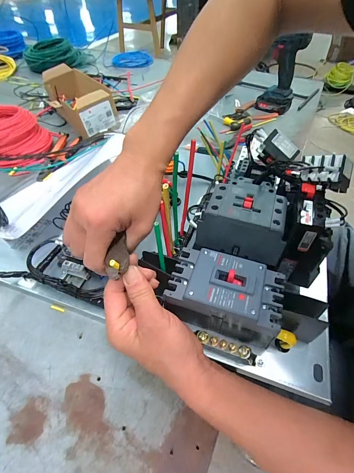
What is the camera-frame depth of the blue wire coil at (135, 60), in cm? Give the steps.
Opposite edges: (111, 61), (152, 58)
Real size across the view ≈ 16.9 cm
Apparent size = √((152 − 111)² + (61 − 58)²) = 41 px
Focal length ≈ 260 px
Depth = focal length × real size / apparent size = 260 × 16.9 / 41 = 107.2 cm
